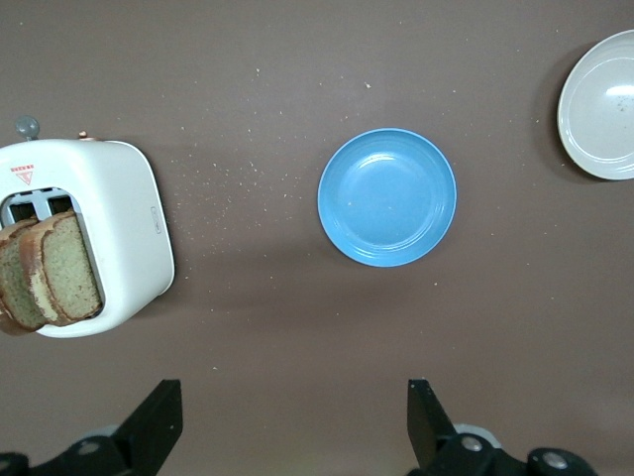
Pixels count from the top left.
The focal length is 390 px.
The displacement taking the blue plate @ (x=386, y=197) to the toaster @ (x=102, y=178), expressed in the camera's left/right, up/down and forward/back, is 338 mm left, 5 mm up and 143 mm back.
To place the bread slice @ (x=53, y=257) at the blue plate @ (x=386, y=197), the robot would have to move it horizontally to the right in the image.
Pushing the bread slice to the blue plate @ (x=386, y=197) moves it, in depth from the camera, farther
